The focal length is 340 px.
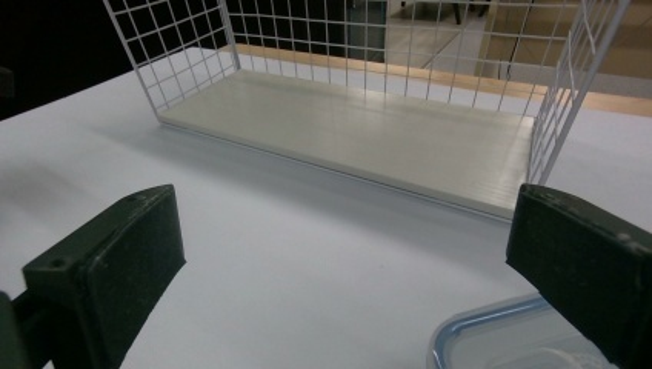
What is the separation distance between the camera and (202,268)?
0.24 meters

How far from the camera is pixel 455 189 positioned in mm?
261

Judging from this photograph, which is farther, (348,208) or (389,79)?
(389,79)

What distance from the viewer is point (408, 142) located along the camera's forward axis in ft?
1.04

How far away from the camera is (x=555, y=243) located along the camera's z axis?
0.247ft

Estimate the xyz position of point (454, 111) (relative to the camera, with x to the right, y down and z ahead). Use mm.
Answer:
(137, -77, 355)

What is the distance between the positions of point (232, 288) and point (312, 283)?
5.3 centimetres

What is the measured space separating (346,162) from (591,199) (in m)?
0.19

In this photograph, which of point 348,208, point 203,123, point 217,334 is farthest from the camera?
point 203,123

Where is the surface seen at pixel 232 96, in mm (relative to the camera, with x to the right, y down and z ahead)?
(-120, -114, 433)

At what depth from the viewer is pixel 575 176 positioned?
0.27m

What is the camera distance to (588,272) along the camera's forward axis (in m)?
0.07

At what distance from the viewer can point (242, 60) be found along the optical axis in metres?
0.58

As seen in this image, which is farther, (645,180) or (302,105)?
(302,105)

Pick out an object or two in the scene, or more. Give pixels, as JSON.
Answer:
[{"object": "clear lidded container", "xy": [508, 339]}]

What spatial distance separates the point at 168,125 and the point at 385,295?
33.9 centimetres

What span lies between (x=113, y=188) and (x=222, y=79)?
0.23 meters

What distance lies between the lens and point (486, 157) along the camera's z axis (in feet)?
0.94
